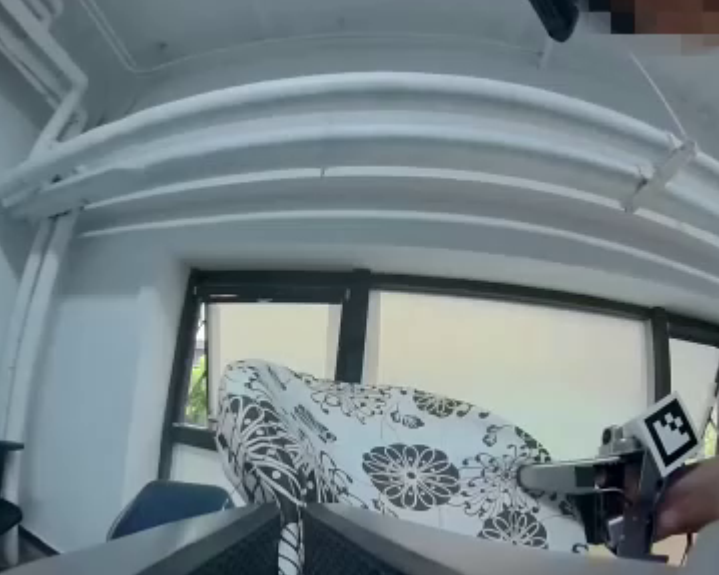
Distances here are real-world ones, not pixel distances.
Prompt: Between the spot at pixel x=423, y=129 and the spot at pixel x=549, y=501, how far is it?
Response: About 1.107 m

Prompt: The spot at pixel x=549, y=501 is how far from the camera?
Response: About 0.256 m

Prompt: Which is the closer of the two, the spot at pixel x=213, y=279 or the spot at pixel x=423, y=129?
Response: The spot at pixel x=423, y=129

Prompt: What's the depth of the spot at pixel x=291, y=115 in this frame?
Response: About 1.009 m

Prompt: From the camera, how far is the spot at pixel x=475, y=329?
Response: About 1.267 m

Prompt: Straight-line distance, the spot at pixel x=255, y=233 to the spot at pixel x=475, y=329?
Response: About 0.980 m

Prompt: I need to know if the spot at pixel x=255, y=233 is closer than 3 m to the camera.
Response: Yes

